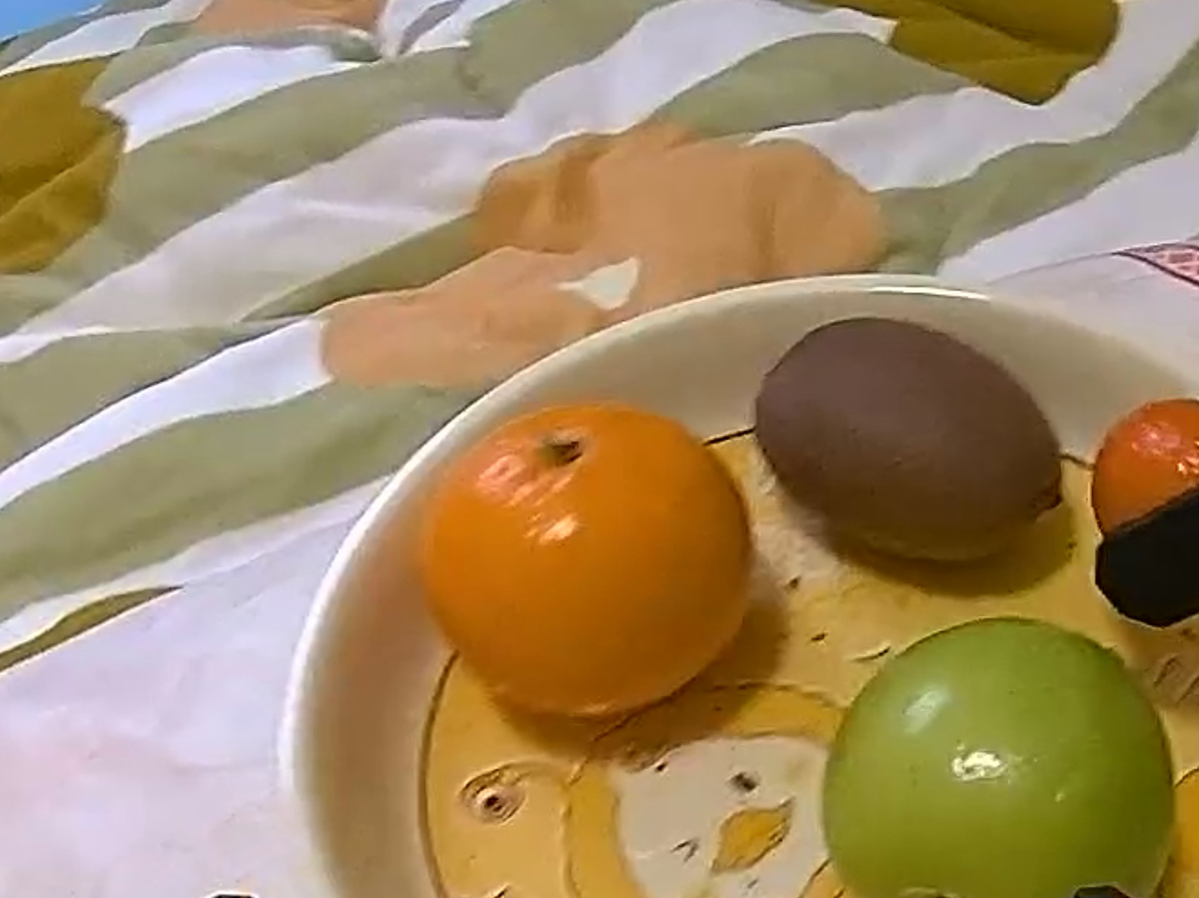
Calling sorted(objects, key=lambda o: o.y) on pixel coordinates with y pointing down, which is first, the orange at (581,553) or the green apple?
the orange
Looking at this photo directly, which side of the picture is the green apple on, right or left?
right
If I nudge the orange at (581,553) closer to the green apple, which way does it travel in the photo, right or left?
right
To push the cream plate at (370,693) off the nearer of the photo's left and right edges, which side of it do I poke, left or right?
right
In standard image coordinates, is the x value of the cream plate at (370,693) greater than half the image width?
no
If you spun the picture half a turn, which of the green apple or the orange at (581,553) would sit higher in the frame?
the green apple
